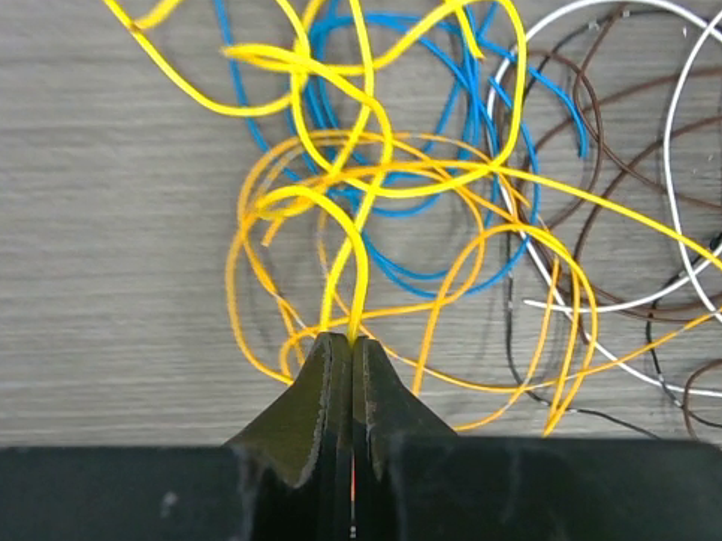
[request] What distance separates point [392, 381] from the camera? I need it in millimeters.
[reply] 107 millimeters
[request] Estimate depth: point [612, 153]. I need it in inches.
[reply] 9.0 inches
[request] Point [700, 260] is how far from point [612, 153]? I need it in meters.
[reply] 0.058 meters
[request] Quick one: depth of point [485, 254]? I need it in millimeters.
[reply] 232 millimeters
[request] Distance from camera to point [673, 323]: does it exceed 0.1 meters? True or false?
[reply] true
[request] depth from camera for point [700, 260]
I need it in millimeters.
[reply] 235 millimeters
